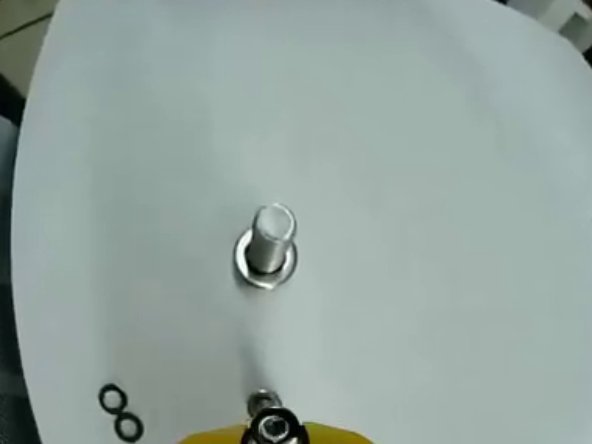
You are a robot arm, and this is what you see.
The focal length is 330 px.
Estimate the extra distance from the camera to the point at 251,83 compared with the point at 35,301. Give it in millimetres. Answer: Around 95 mm, I think.
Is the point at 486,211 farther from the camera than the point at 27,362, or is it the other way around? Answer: The point at 486,211.
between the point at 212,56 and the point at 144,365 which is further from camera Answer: Looks like the point at 212,56.
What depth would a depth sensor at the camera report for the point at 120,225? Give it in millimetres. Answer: Maybe 197 mm.
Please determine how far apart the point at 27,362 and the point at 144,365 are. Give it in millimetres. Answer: My estimate is 89 mm.
